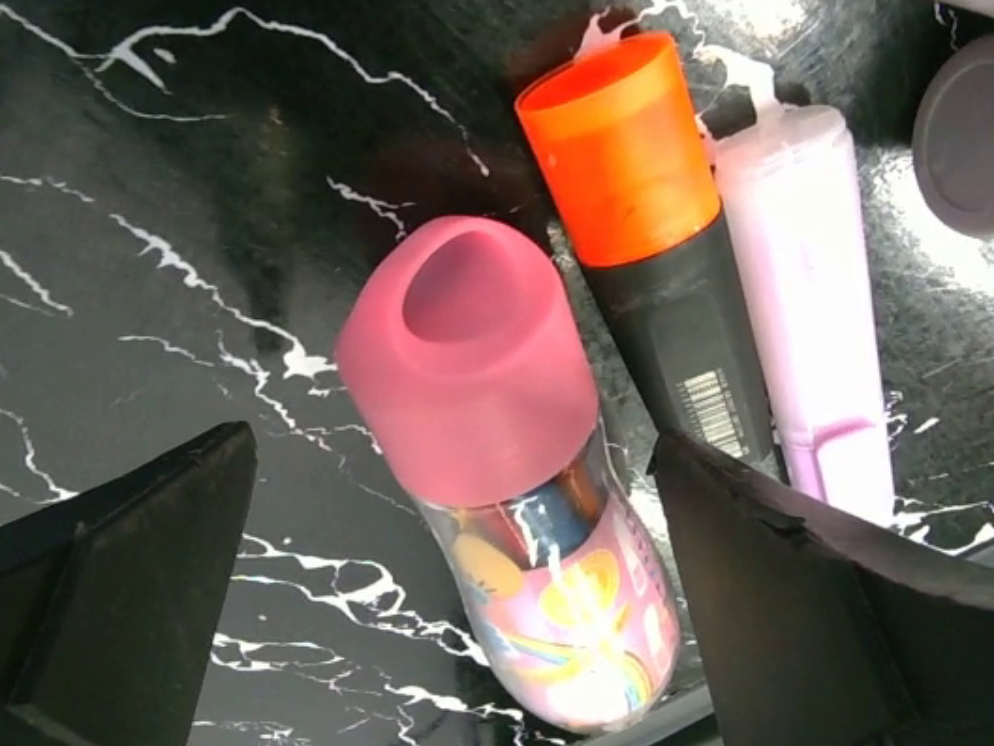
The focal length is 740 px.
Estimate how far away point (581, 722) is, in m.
0.177
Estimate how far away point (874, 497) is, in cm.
17.4
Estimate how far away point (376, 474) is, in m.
0.184
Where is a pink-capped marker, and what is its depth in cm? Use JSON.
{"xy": [786, 170], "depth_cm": 12.4}
